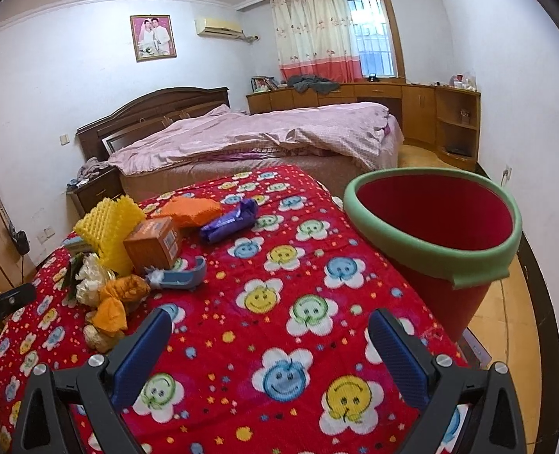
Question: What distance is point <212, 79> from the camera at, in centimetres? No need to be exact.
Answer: 274

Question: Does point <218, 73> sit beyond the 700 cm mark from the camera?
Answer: Nope.

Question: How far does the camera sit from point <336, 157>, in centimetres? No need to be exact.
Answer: 83

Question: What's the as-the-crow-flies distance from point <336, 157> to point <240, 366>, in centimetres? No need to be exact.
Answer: 80

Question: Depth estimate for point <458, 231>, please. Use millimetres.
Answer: 322

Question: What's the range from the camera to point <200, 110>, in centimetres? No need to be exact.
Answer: 255

